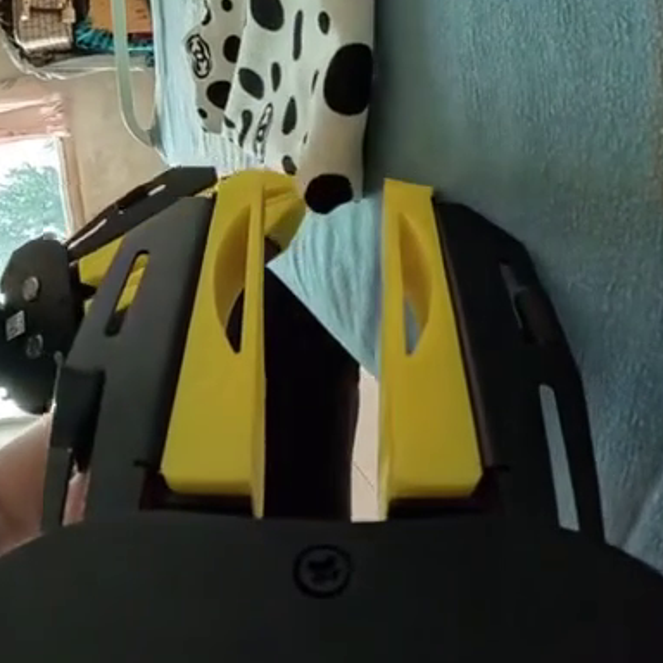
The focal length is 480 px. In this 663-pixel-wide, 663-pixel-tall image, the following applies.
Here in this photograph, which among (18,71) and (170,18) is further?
(18,71)

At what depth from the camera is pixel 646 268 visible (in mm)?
128

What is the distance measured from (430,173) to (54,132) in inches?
168.24

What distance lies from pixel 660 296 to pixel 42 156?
466.3 centimetres

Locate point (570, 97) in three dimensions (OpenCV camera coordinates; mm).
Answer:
(81, -73, 135)

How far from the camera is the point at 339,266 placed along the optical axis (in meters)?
0.33

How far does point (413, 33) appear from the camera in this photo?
0.645 feet

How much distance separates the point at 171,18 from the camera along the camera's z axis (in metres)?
0.87

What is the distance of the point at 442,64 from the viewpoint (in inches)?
7.32

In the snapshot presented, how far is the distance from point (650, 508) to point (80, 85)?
4.38 metres

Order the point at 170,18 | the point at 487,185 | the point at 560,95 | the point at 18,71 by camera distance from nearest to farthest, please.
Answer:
the point at 560,95
the point at 487,185
the point at 170,18
the point at 18,71

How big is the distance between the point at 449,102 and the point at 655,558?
0.20 meters

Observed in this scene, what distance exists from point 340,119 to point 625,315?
0.17 m

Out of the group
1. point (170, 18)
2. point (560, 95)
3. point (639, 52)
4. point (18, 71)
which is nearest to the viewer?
point (639, 52)

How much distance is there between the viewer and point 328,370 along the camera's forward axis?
56.8 centimetres

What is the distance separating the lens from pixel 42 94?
3.22 m

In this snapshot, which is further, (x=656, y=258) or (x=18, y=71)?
(x=18, y=71)

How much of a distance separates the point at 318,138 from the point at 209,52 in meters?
0.28

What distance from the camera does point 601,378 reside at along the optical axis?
15.4 cm

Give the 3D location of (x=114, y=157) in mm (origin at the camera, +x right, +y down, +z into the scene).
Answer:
(-1928, -1442, 3798)

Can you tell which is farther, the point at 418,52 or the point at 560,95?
the point at 418,52

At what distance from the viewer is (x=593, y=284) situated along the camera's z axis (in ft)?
0.49

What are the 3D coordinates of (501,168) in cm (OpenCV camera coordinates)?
(6.7, -6.1, 17.5)
